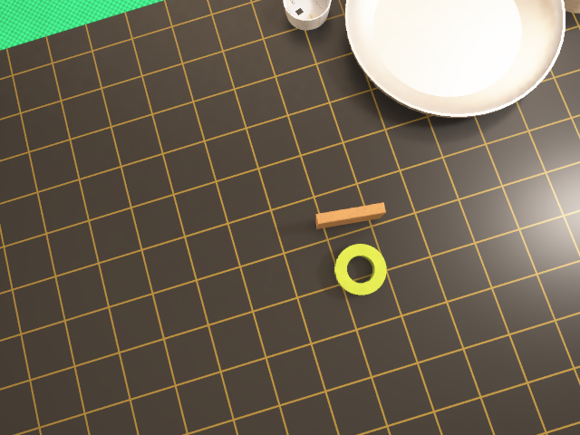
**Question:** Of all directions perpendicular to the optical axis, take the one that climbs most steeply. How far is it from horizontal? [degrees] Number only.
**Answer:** 9

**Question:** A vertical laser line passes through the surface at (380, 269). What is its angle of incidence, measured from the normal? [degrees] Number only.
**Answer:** 1

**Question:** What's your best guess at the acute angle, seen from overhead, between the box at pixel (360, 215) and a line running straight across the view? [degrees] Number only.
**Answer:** 9

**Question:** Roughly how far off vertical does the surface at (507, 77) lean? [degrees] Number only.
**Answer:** 70

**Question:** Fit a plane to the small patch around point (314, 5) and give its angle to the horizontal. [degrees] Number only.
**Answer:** 0

